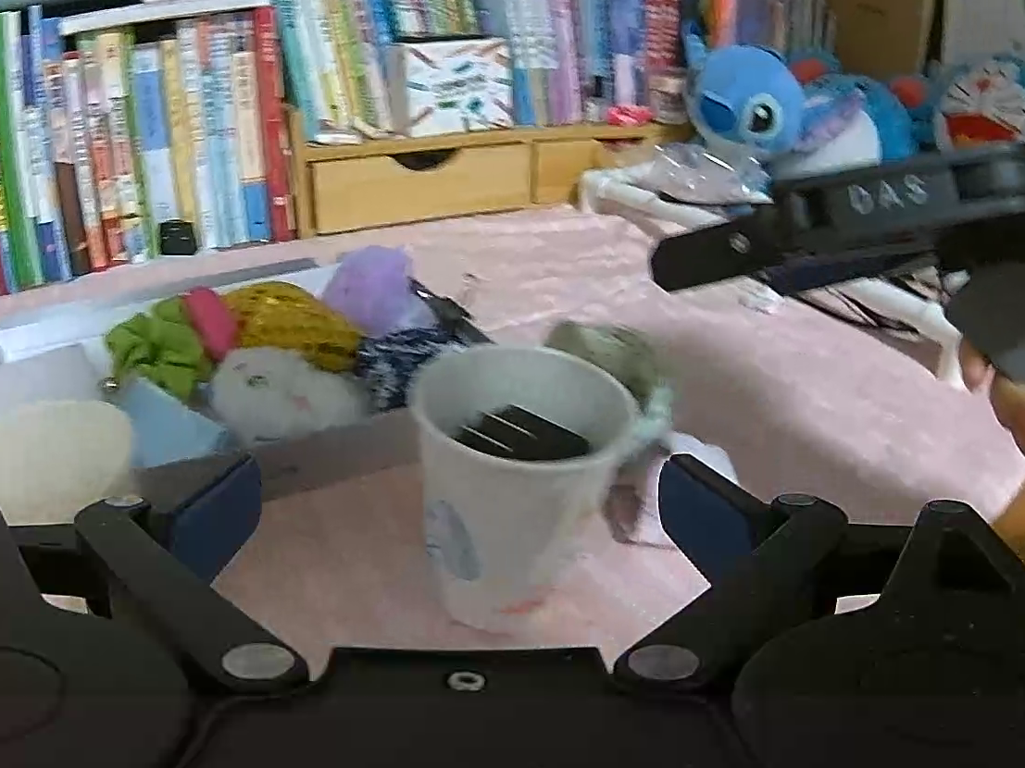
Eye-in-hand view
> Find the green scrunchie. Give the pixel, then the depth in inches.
(157, 351), 14 in
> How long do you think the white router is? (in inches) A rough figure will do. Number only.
No white router visible
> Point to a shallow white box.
(6, 341)
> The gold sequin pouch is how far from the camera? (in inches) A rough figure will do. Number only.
15
